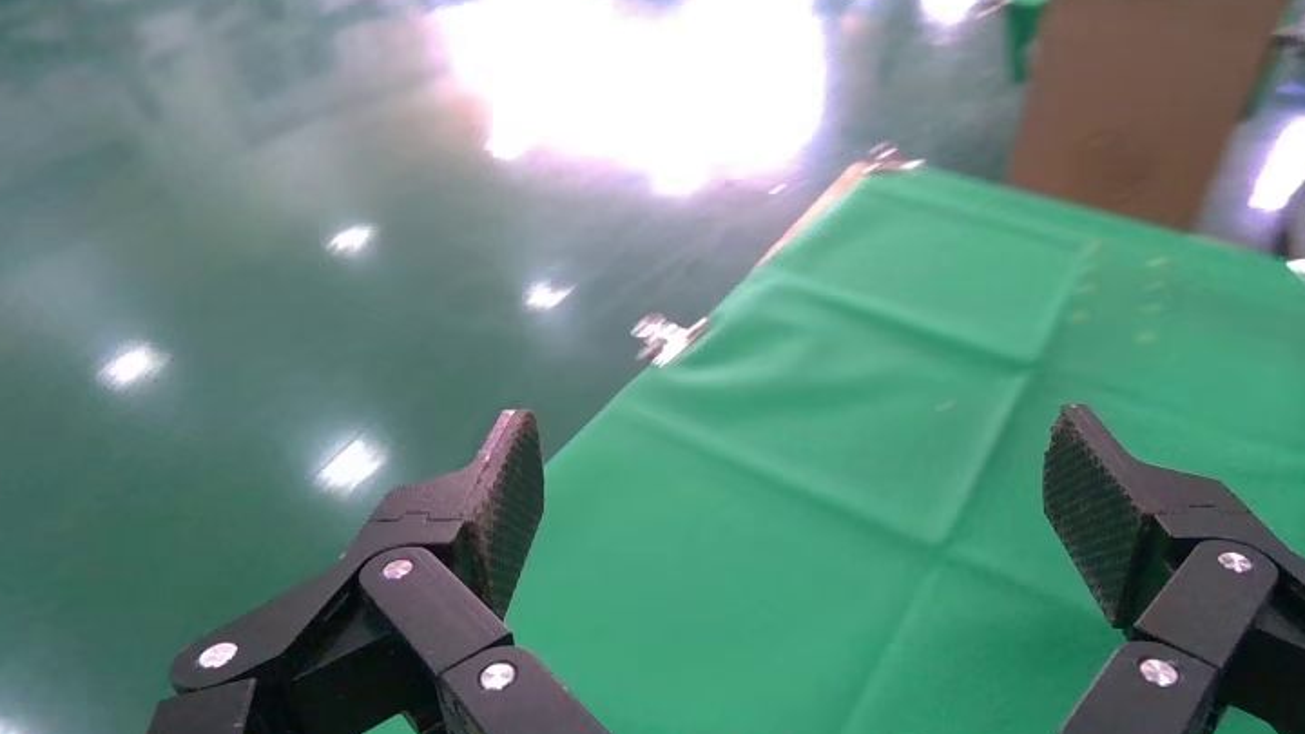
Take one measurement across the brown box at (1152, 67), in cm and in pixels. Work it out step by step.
True span: about 39.3 cm
Opposite edges: (1041, 39), (1250, 92)
Span in pixels = sqrt((1250 - 1041)^2 + (92 - 39)^2) = 216 px
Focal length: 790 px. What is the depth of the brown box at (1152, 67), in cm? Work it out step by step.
Depth = focal length * true span / span in pixels = 790 * 39.3 / 216 = 143.7 cm
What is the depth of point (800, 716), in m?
0.516
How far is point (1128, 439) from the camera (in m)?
0.722
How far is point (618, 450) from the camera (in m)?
0.672
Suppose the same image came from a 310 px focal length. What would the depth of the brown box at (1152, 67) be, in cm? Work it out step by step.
Depth = focal length * true span / span in pixels = 310 * 39.3 / 216 = 56.4 cm
